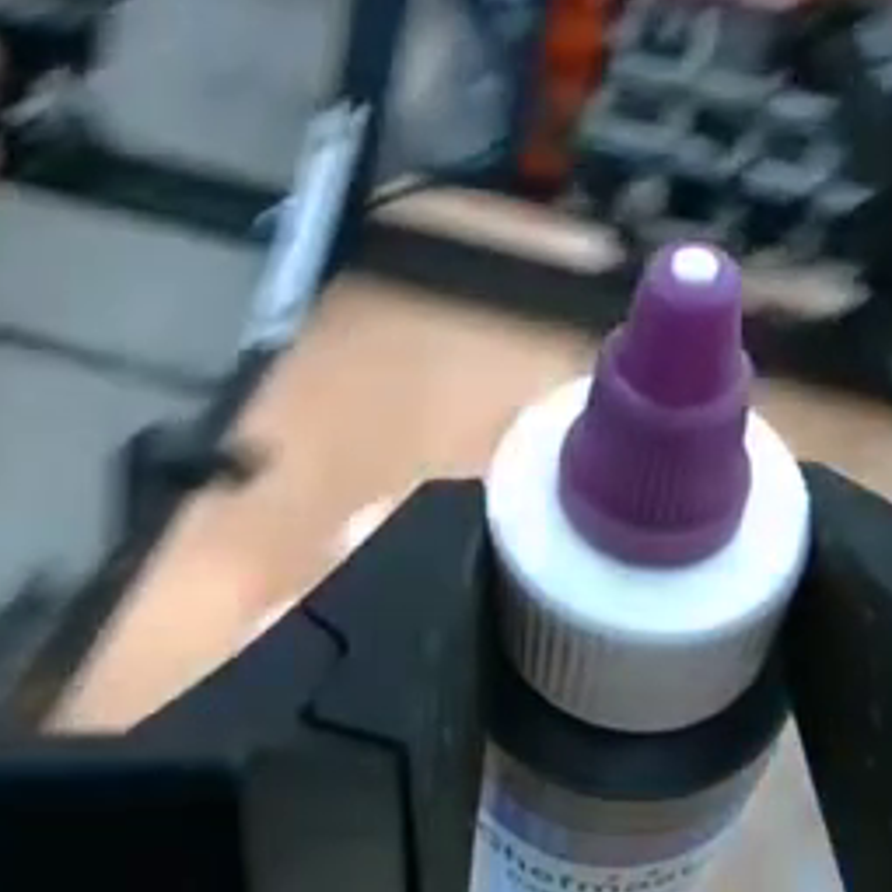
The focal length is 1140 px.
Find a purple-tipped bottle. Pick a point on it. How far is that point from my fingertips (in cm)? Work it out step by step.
Where the fingertips would meet: pixel (632, 506), depth ≈ 10.9 cm
Purple-tipped bottle: pixel (652, 466), depth ≈ 8.3 cm
Forward = object depth - fingertip depth = 8.3 - 10.9 = -2.6 cm
Right of the fingertips ≈ -0.1 cm
Down from the fingertips ≈ -0.7 cm
Total distance = √(forward² + right² + down²) = √((-2.6)² + (-0.1)² + (-0.7)²) = 2.7 cm
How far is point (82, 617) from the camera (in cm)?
42.9
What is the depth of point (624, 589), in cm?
8.7
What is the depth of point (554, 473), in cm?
9.3
